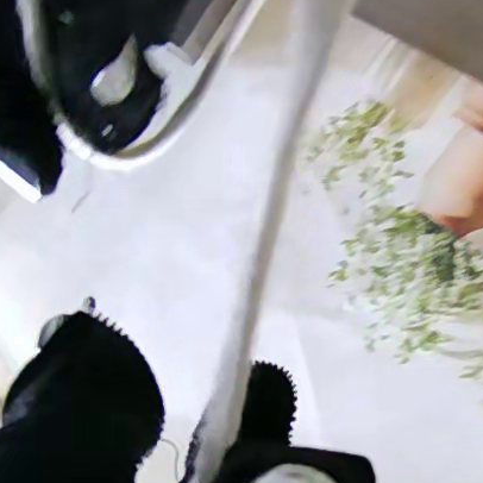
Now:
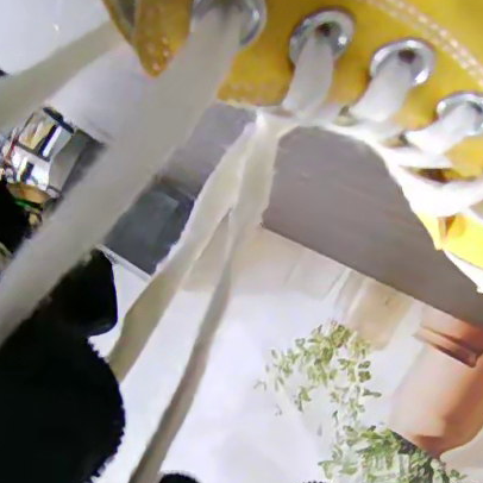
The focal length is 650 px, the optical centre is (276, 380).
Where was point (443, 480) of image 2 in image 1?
[465, 258]
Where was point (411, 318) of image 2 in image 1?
[452, 96]
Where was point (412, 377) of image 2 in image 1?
[446, 158]
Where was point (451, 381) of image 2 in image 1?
out of view
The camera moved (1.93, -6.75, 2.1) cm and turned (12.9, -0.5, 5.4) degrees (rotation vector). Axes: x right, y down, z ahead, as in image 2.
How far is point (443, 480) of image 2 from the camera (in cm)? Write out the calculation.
In image 1: (465, 258)
Lens distortion: small
Corrected for the turn = (465, 258) rotated by (-12.9, 0.5, -5.4) degrees = (462, 388)
Parallax in y = 388 - 480 = -92 px
Pixels from centre = 388 - 380 = 8 px
Depth = (focal length * move down - pixels from centre * move ahead) / parallax = (650 * (-6.75) - 8 * 2.1) / (-92) = (-4387.5 - 16.8) / (-92) = -4404.3 / (-92) = 47.9 cm
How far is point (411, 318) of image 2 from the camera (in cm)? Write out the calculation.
In image 1: (452, 96)
Lens distortion: small
Corrected for the turn = (452, 96) rotated by (-12.9, 0.5, -5.4) degrees = (427, 242)
Parallax in y = 242 - 318 = -76 px
Pixels from centre = 242 - 380 = -138 px
Depth = (focal length * move down - pixels from centre * move ahead) / parallax = (650 * (-6.75) - (-138) * 2.1) / (-76) = (-4387.5 - (-289.8)) / (-76) = -4097.7 / (-76) = 53.9 cm
